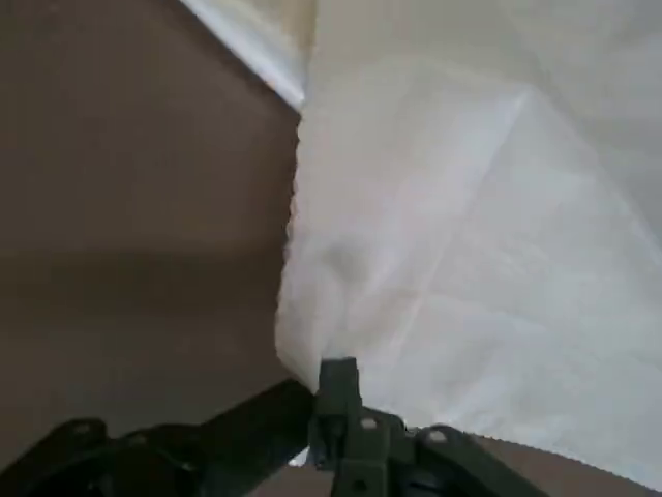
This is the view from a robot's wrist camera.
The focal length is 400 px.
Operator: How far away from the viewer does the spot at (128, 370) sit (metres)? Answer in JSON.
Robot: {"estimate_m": 0.178}
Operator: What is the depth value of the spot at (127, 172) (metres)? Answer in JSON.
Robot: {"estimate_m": 0.163}
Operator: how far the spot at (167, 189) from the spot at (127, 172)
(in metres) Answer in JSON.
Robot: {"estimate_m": 0.016}
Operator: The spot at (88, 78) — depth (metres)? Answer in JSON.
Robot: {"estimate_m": 0.153}
